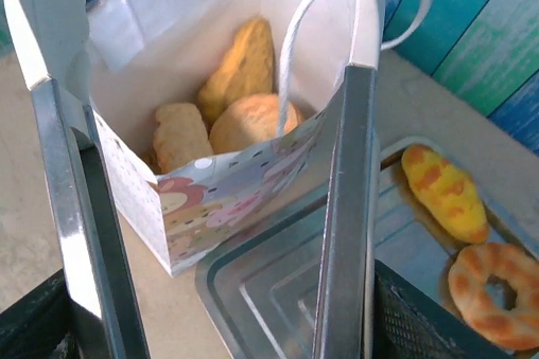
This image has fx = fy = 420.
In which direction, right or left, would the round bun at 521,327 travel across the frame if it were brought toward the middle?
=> Left
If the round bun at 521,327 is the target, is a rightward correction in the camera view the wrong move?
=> No
